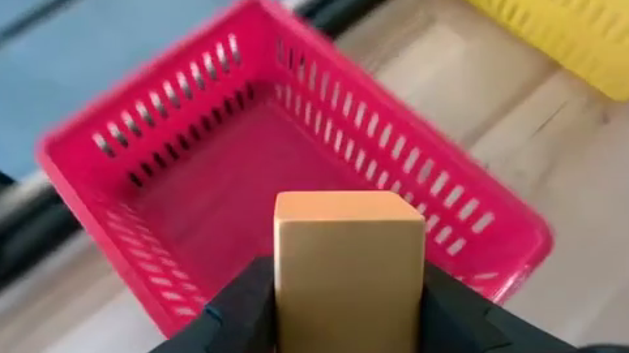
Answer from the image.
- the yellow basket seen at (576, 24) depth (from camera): 0.208 metres
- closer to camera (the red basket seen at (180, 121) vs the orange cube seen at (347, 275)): the orange cube
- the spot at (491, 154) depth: 0.212 metres
